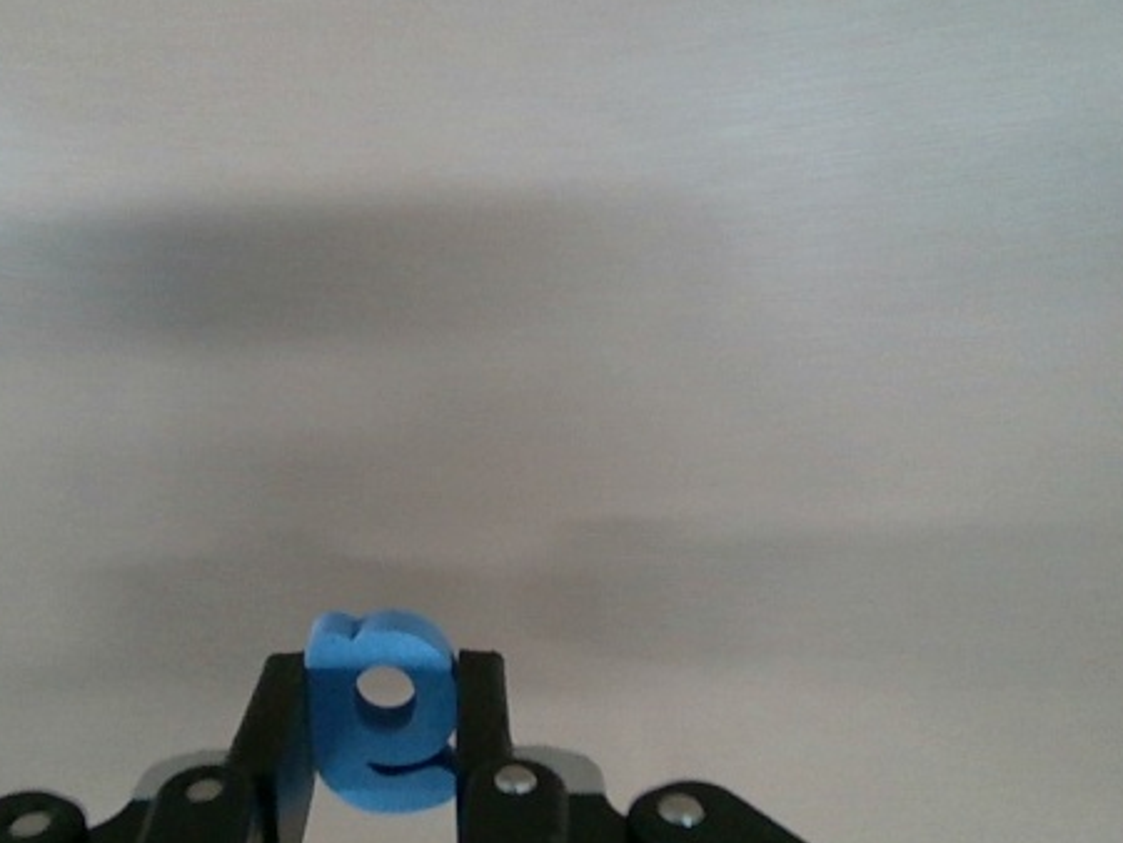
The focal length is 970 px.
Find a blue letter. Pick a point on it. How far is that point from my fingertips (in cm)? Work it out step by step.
Where the fingertips would meet: at (384, 702), depth: about 16.4 cm
Blue letter: at (388, 746), depth: about 14.2 cm
Forward = object depth - fingertip depth = 14.2 - 16.4 = -2.2 cm
Right of the fingertips: about 0.2 cm
Down from the fingertips: about -0.1 cm
Distance = sqrt(forward^2 + right^2 + down^2) = sqrt((-2.2)^2 + 0.2^2 + (-0.1)^2) = 2.2 cm
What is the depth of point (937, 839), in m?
0.212
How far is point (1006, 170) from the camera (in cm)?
19.0
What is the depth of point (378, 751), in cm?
14.2
